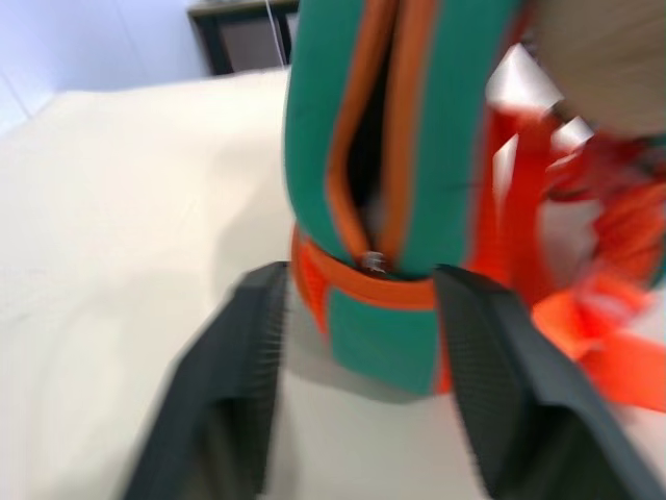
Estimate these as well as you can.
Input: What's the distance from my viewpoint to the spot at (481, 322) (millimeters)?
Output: 74 millimeters
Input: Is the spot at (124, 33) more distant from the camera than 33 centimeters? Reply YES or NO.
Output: YES
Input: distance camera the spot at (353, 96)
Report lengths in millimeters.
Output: 115 millimeters
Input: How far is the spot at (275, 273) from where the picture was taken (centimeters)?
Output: 9.0 centimeters
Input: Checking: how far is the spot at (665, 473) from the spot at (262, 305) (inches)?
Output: 6.8 inches
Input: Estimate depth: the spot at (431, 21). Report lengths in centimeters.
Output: 9.0 centimeters
